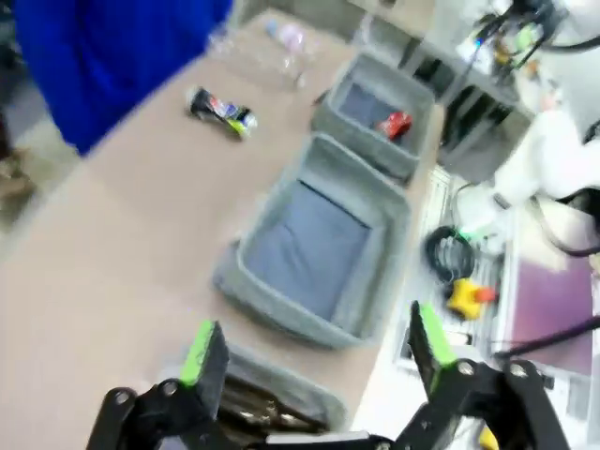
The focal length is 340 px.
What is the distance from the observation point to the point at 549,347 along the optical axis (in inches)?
26.47

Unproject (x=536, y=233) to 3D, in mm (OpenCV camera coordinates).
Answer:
(741, 12, 887)

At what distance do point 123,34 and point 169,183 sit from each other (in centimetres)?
30.6

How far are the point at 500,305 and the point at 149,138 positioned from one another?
910 mm

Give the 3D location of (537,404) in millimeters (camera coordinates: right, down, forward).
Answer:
(66, 49, 69)

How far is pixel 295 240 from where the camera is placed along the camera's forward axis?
1.804 ft

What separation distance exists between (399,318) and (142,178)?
58.8 cm

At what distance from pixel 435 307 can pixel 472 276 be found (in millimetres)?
169

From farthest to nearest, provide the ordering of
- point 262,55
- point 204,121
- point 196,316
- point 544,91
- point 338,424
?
point 544,91, point 262,55, point 204,121, point 196,316, point 338,424

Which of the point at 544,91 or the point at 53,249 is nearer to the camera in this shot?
the point at 53,249

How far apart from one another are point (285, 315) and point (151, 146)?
0.38 m

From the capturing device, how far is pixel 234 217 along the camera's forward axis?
0.54m

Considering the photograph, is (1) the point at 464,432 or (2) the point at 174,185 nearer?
(2) the point at 174,185

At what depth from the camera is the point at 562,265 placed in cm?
85.1

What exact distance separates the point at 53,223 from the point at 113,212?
0.339ft

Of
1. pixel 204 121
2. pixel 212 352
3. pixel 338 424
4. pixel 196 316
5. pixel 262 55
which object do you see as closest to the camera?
pixel 212 352

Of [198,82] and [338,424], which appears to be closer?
[338,424]

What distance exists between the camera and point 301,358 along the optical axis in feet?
1.56

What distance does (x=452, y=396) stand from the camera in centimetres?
8.2

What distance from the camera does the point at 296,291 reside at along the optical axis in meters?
0.51

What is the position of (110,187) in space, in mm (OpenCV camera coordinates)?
(-307, -68, 490)

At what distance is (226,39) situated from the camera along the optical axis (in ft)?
2.40

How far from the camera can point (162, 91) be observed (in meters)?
0.61
